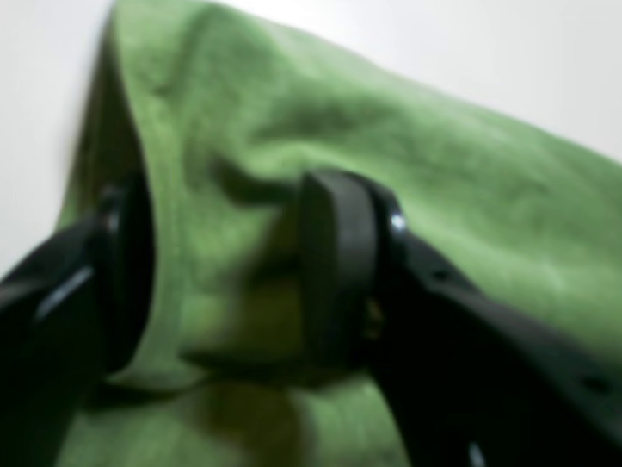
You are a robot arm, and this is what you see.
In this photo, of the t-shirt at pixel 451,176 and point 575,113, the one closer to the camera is the t-shirt at pixel 451,176.
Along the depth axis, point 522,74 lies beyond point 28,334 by 12 cm.
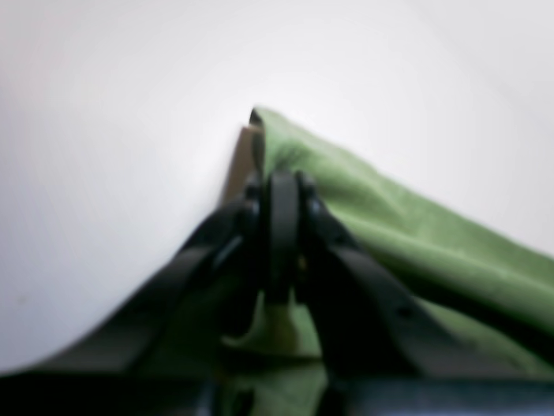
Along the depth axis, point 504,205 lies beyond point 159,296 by 14 cm.
